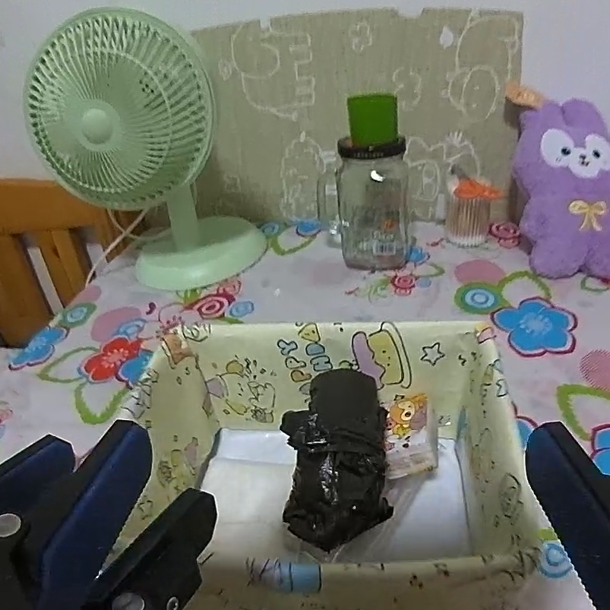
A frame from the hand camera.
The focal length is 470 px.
Dragging both straight at the camera, does the small cartoon-bear packet at [410, 431] reach it before the green desk fan?
Yes
Does the black plastic-wrapped roll fall short of being as close to the camera as the purple plush bunny?
No
If the photo were a map with north at the top, would the cotton-swab cup be north of the black plastic-wrapped roll?
Yes
Suppose the image is a map with north at the bottom. Is the black plastic-wrapped roll north of the green desk fan?
Yes
Moving straight from the camera at a steady speed, which of the black plastic-wrapped roll or the green desk fan would be reached sooner?
The black plastic-wrapped roll
After turning this image a quarter turn clockwise, is the green desk fan above or below the small cartoon-bear packet at [410, 431]?
Above
